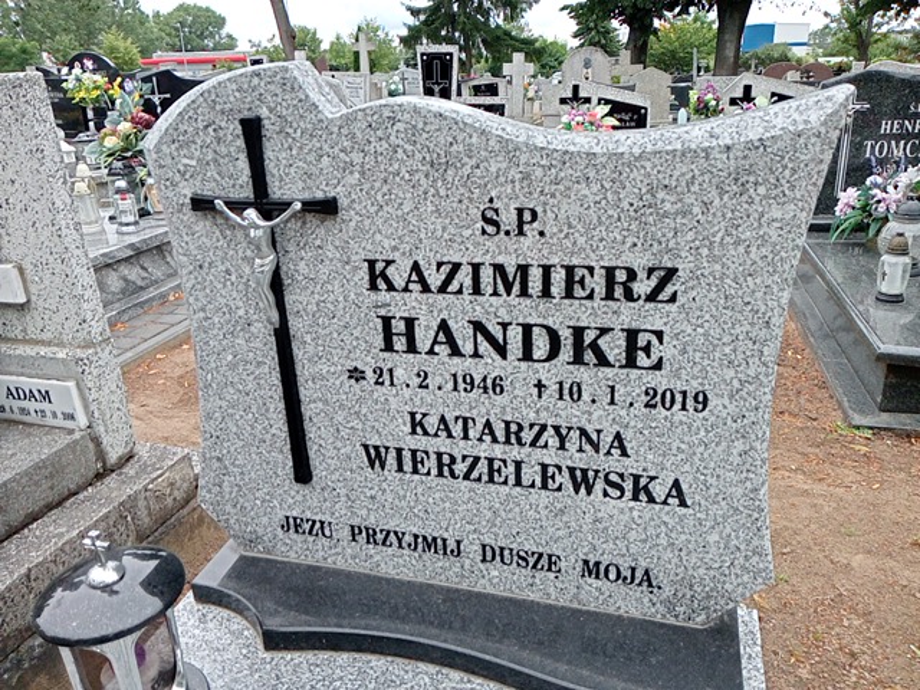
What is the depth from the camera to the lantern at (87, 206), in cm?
405.0
